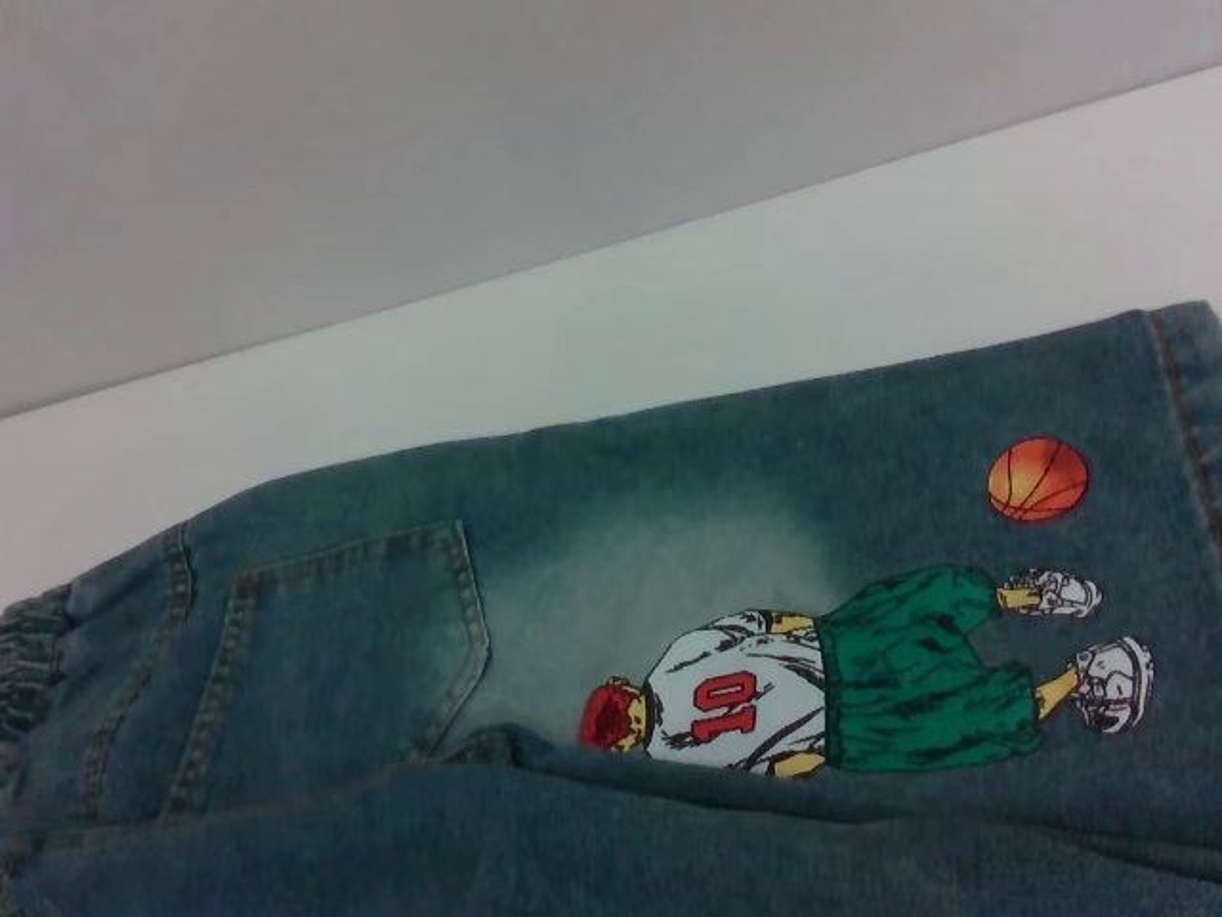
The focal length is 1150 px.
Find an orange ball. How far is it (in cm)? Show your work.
Location: (1041, 478)
Endpoints: (990, 479), (1087, 479)
Span in pixels = 1087 − 990 = 97 px
True span ≈ 2.6 cm
Depth = focal length × true span ÷ span in pixels = 1150 × 2.6 ÷ 97 = 30.8 cm
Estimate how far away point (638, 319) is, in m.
0.469
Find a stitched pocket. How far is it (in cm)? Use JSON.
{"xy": [350, 660], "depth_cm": 42.3}
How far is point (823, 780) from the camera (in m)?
0.302
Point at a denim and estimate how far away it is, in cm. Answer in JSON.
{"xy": [302, 705], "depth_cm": 42.0}
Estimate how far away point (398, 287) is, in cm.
55.4
